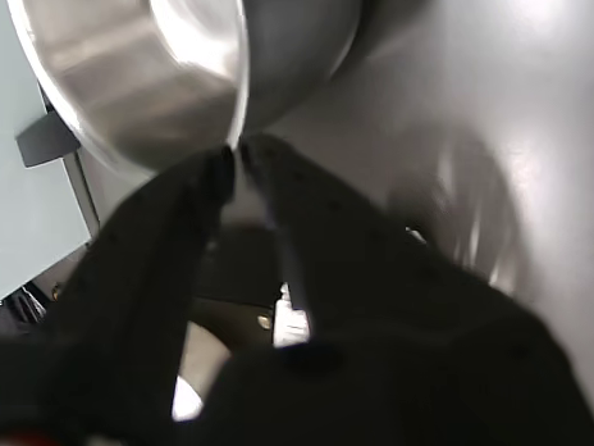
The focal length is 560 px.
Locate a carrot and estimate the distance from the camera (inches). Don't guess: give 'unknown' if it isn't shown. unknown
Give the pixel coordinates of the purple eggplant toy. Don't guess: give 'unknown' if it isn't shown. unknown
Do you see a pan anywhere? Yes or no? yes
